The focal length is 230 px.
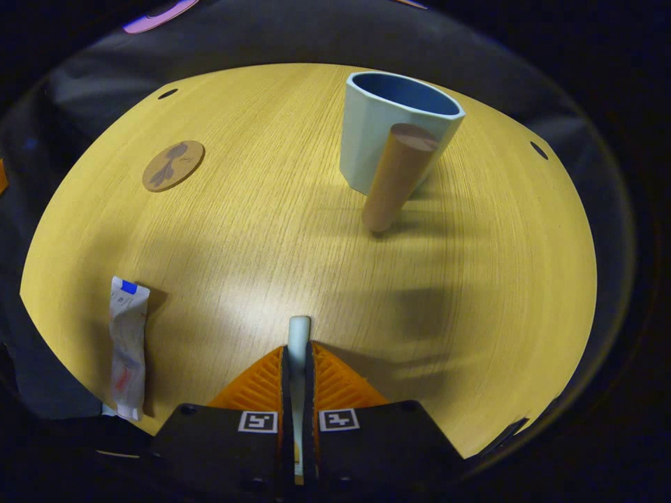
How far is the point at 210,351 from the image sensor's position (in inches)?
5.20

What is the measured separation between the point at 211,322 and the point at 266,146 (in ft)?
0.651

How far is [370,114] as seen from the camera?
4.27 inches

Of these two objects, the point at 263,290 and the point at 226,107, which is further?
the point at 226,107

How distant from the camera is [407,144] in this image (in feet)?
0.258

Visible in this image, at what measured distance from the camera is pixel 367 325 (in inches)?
5.89

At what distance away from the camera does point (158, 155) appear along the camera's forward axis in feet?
0.624

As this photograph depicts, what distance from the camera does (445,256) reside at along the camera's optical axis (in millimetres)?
172

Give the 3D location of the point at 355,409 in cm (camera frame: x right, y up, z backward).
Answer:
(1.1, -6.8, -6.6)

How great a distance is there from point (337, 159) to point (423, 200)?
0.300ft

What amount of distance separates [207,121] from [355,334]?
0.335 metres

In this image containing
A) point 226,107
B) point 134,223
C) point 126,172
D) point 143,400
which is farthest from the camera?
point 226,107

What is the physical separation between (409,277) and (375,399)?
0.106 metres

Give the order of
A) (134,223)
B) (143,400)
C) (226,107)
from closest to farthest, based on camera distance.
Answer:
1. (143,400)
2. (134,223)
3. (226,107)

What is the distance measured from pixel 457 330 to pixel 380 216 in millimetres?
120

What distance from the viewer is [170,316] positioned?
0.448 feet

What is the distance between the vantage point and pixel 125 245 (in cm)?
15.1

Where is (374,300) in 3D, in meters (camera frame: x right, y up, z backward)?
(0.029, -0.040, -0.156)

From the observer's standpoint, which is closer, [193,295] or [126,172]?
[193,295]

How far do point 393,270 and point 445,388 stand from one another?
12.4cm

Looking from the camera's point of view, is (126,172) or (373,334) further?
(126,172)

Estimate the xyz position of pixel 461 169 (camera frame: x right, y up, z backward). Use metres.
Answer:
(0.148, 0.104, -0.210)

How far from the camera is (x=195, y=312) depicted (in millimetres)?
141
